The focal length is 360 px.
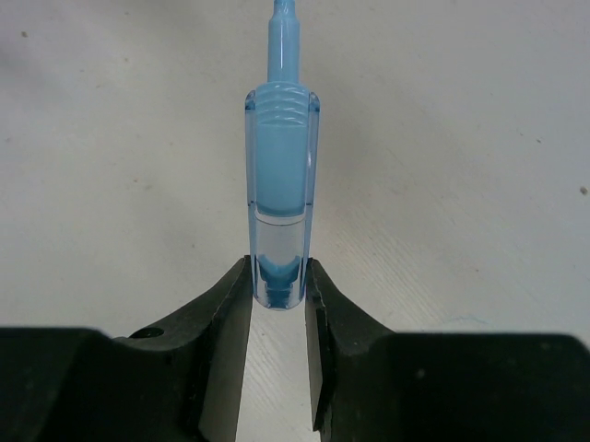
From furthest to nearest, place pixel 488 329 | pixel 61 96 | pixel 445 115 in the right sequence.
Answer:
pixel 61 96 → pixel 445 115 → pixel 488 329

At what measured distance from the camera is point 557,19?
31.9 centimetres

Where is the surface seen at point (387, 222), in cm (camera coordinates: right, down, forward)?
(7.8, -0.4, 30.7)

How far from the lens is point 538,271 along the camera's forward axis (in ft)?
0.974

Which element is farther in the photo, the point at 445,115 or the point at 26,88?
the point at 26,88

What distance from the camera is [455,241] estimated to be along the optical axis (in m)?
0.303

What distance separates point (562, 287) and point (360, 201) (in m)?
0.180

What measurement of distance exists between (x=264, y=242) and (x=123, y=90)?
280mm

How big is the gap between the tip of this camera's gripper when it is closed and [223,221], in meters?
0.176

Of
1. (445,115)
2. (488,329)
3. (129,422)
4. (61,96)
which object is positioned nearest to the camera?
(129,422)

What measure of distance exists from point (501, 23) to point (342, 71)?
5.87 inches

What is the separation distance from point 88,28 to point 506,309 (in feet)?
1.494

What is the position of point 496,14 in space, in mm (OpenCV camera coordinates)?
(182, -192, 323)

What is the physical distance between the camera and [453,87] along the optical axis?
1.041 feet

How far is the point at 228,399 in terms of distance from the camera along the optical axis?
0.090 m

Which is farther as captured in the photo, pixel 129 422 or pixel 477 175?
pixel 477 175

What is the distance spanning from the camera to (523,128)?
31.0cm

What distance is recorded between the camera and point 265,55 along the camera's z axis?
33.0 centimetres

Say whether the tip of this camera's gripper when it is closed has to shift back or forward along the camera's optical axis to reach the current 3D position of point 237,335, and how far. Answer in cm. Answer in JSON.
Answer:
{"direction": "back", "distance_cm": 4.6}

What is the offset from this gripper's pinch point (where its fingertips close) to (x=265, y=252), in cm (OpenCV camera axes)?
(-0.5, -0.7, -1.3)

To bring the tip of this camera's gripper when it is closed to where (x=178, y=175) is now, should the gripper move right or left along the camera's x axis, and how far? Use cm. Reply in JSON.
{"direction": "left", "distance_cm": 9.8}

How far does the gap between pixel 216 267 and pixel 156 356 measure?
10.73 inches

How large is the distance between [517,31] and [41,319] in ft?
1.621

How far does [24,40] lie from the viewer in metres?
0.343

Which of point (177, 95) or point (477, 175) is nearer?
point (477, 175)

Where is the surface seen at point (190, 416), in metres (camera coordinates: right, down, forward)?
(-0.019, 0.035, 0.065)
